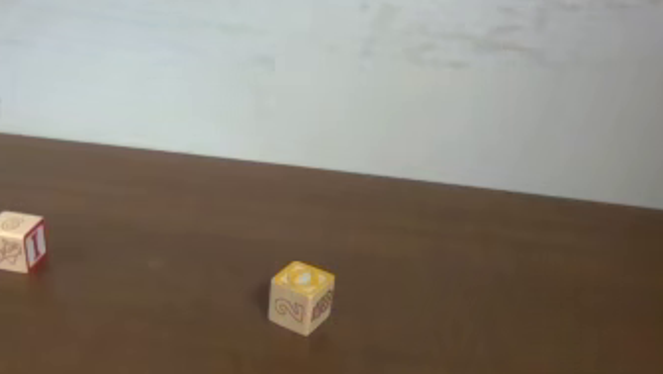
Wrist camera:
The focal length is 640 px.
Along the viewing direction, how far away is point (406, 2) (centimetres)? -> about 57.0 cm
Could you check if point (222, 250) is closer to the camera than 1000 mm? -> yes
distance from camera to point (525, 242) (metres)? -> about 0.547 m
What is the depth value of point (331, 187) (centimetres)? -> about 60.0 cm
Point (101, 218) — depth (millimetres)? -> about 499 mm
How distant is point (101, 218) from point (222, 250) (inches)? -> about 4.2 in
